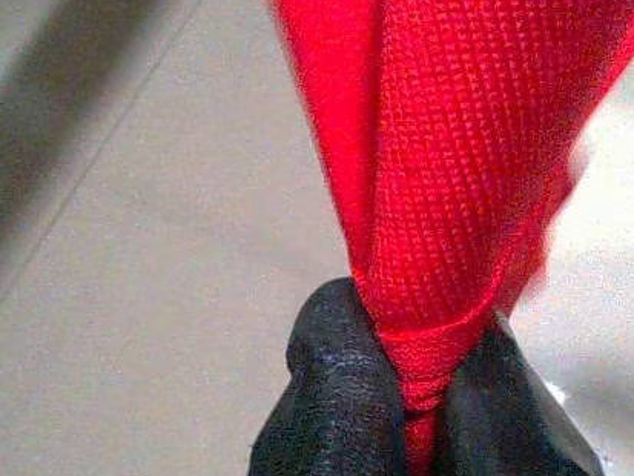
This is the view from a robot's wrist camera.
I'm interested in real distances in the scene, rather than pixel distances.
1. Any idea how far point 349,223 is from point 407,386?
19 mm.
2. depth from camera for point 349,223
67 mm.
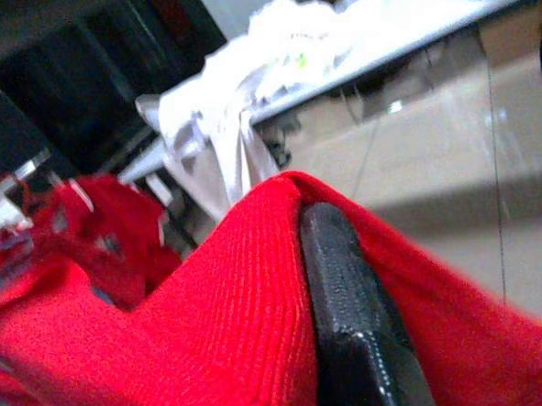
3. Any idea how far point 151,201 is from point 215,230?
943 mm.
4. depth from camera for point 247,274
66 mm.
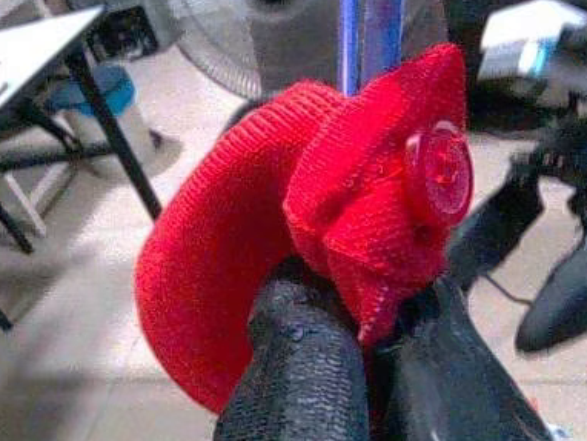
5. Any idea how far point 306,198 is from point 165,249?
38 mm.
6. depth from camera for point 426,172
67 mm.
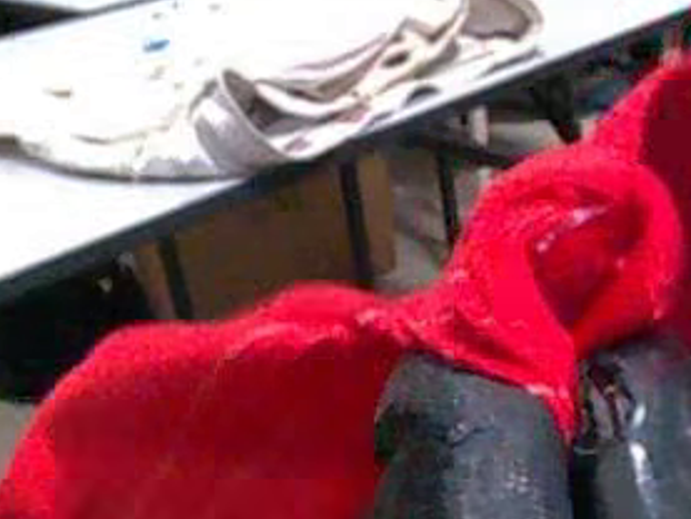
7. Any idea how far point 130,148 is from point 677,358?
734 mm.
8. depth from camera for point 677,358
78 mm.
